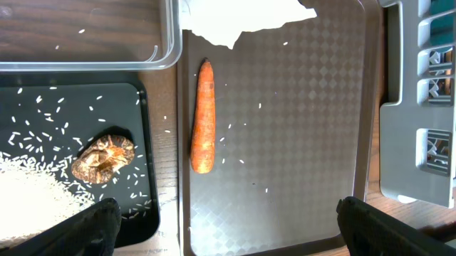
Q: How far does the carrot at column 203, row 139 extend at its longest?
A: My estimate is 13.7 centimeters.
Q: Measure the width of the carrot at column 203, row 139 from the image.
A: It measures about 2.5 centimeters.
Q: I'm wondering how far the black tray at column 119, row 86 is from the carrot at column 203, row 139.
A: Just about 11.3 centimeters.
